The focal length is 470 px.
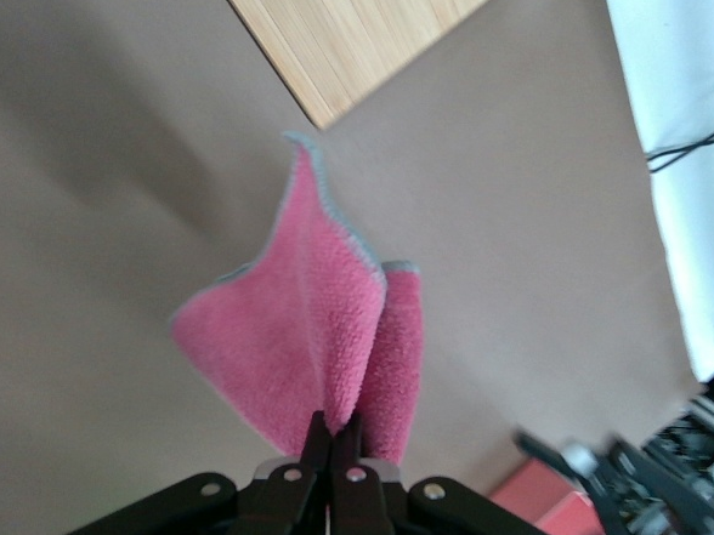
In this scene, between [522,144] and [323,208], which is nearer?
[323,208]

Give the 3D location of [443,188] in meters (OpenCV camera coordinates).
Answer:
(0.103, -0.093, 0.557)

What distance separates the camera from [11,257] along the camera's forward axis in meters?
0.41

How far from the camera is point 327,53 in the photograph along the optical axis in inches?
16.91

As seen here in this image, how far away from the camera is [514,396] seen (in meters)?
0.81

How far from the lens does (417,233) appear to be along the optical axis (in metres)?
0.57

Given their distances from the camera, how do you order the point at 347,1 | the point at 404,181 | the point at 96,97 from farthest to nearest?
the point at 404,181
the point at 347,1
the point at 96,97

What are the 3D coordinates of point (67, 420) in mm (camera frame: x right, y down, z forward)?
(-309, 164, 500)

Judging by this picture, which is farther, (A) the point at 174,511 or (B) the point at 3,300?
(B) the point at 3,300

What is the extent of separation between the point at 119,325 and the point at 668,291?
2.933 ft

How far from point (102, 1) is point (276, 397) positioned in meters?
0.35

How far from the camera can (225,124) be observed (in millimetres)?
434

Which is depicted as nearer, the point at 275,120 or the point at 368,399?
the point at 368,399

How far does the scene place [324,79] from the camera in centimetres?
43.9

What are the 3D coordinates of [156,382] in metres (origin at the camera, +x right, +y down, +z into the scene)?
(-0.222, 0.128, 0.520)

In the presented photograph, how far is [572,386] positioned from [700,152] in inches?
17.61

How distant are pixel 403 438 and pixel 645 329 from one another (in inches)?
35.37

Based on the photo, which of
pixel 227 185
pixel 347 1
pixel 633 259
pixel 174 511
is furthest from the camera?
pixel 633 259

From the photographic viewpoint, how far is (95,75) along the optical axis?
1.248 ft

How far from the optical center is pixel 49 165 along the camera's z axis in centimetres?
39.5

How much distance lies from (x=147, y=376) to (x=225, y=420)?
0.12 metres

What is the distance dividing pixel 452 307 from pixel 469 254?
81 mm

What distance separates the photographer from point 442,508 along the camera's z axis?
0.10m
